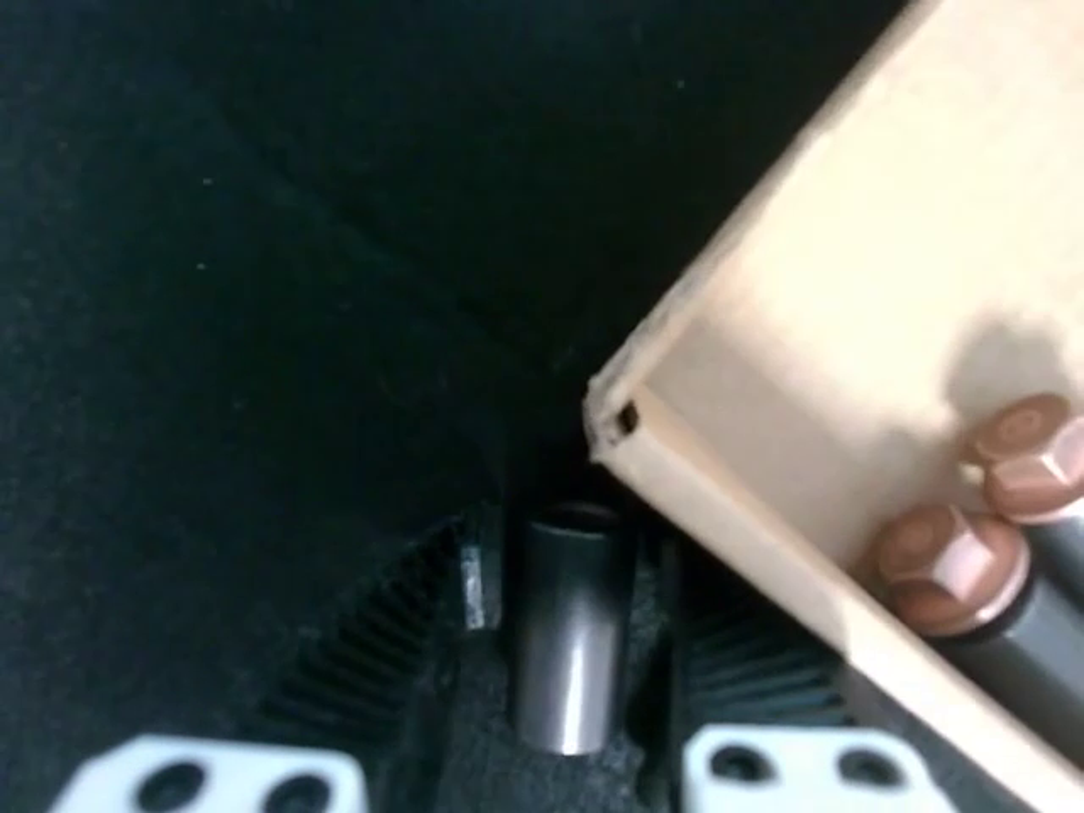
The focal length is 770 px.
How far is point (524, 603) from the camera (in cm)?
11.1
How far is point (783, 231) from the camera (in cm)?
11.9
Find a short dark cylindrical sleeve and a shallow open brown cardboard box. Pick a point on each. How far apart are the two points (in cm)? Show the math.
Short dark cylindrical sleeve: at (566, 642), depth ≈ 10.8 cm
Shallow open brown cardboard box: at (796, 390), depth ≈ 12.2 cm
Gap across the image ≈ 5.2 cm
Depth gap = 12.2 − 10.8 = 1.4 cm
Distance = √(gap across the image² + depth gap²) = √(5.2² + 1.4²) = 5.4 cm
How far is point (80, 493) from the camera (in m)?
0.13
